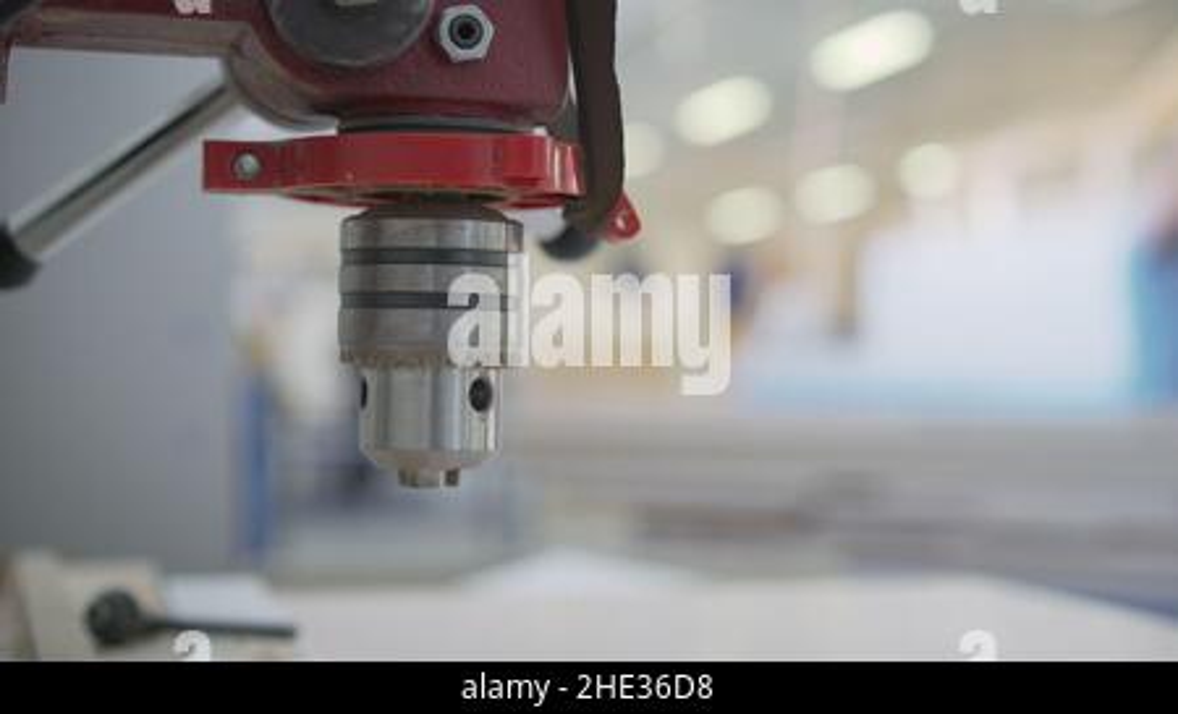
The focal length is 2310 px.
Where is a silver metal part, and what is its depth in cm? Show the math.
Location: (417, 336)
Opposite edges: (425, 210), (425, 487)
Apparent span = 487 - 210 = 277 px
Real span: about 8.3 cm
Depth = focal length * real span / apparent span = 2310 * 8.3 / 277 = 69.2 cm
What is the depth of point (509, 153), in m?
0.687
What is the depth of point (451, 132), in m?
0.697
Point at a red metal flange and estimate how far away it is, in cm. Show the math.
Location: (409, 168)
Opposite edges: (205, 163), (629, 205)
Apparent span = sqrt((629 - 205)^2 + (205 - 163)^2) = 426 px
Real span: about 12.7 cm
Depth = focal length * real span / apparent span = 2310 * 12.7 / 426 = 68.9 cm
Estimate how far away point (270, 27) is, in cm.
68.4
